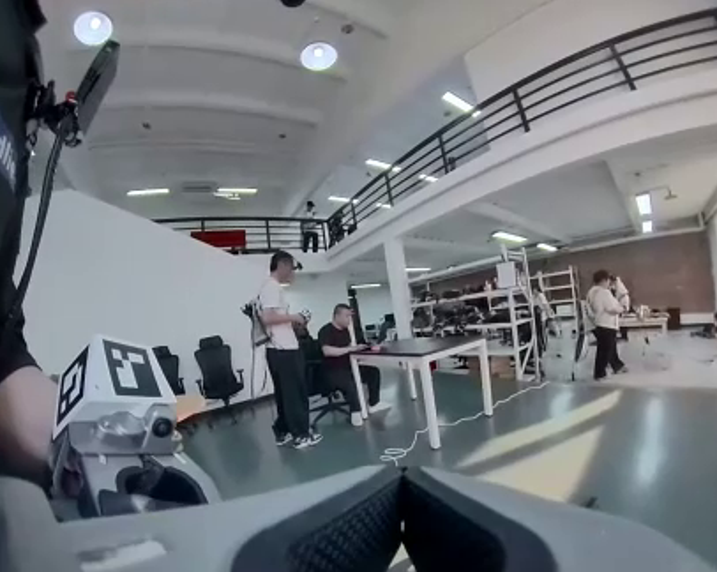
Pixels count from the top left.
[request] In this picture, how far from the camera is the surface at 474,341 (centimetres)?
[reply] 196.0 centimetres
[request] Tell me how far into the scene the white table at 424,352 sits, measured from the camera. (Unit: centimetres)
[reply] 179.3 centimetres
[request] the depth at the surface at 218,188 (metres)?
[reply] 7.231 metres
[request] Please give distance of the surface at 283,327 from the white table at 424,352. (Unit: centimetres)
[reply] 114.7 centimetres
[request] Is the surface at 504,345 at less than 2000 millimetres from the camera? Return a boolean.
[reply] false
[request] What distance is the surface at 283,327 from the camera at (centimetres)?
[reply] 216.3 centimetres
